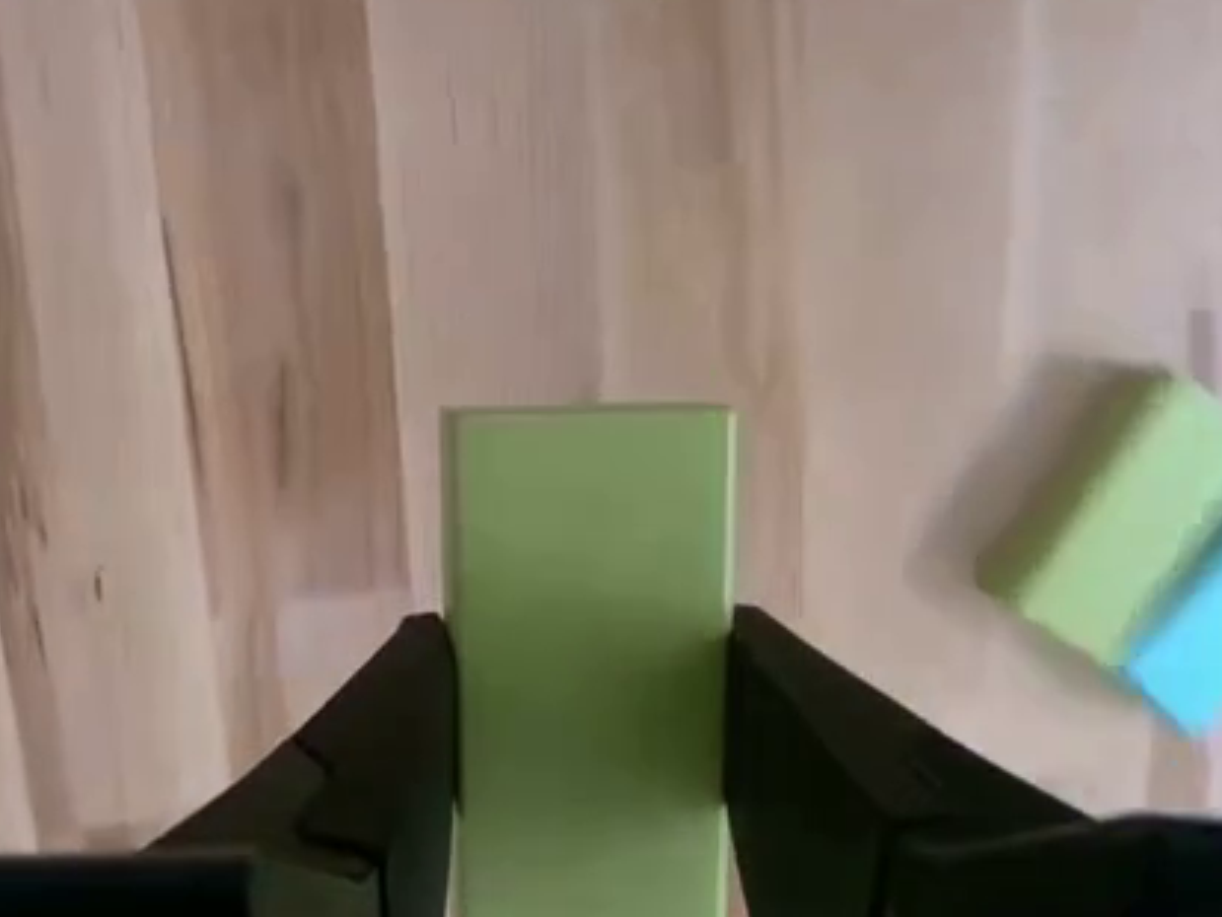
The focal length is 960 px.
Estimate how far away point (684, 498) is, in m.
0.097
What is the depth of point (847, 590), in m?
0.221
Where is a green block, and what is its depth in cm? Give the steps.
Pixel: (1081, 566)
Endpoints: (1042, 626), (1206, 394)
Apparent span = √((1206 − 1042)² + (626 − 394)²) = 284 px
Actual span ≈ 6.0 cm
Distance from the camera = focal length × actual span / apparent span = 960 × 6.0 / 284 = 20.3 cm
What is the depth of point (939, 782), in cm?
6.7
